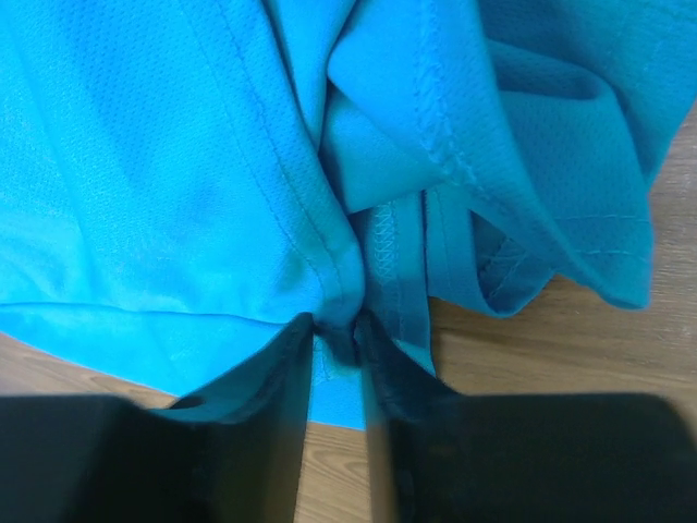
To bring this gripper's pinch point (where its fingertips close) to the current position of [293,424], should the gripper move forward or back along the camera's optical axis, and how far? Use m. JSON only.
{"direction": "back", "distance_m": 0.041}

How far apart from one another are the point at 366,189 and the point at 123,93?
2.70 inches

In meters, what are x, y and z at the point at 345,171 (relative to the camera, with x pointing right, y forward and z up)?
(-0.001, 0.111, 0.024)

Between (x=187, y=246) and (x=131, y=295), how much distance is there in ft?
0.196

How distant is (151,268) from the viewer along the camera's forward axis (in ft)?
0.553

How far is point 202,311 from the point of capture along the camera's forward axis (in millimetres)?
181

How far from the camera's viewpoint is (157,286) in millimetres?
176

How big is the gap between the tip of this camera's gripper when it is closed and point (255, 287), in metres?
0.030

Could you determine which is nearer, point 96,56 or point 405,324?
point 96,56

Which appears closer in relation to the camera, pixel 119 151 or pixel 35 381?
pixel 119 151

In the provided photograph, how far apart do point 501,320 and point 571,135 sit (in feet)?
0.227

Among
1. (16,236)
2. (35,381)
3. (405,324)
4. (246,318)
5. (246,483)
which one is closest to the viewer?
(246,483)

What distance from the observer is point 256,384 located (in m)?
0.085

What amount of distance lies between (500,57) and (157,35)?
77mm

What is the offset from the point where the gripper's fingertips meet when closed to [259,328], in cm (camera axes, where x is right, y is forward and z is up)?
(-3.2, 2.9, -0.7)

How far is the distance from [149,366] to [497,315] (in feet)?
0.656

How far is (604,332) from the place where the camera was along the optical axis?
12.0cm

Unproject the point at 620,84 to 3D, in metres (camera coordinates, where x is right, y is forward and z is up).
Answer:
(0.050, 0.079, 0.034)

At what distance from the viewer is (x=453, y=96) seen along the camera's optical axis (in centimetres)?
6.7

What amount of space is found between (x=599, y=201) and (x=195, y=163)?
0.101 meters

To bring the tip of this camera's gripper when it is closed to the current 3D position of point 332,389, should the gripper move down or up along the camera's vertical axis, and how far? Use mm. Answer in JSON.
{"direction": "down", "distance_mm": 31}

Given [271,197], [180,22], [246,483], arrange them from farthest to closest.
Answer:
1. [271,197]
2. [180,22]
3. [246,483]

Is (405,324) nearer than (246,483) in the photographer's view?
No

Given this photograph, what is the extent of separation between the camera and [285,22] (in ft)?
0.298

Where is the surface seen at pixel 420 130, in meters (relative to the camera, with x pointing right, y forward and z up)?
(0.012, 0.072, 0.023)

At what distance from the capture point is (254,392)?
8.0 cm

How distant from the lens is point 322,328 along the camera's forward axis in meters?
0.153
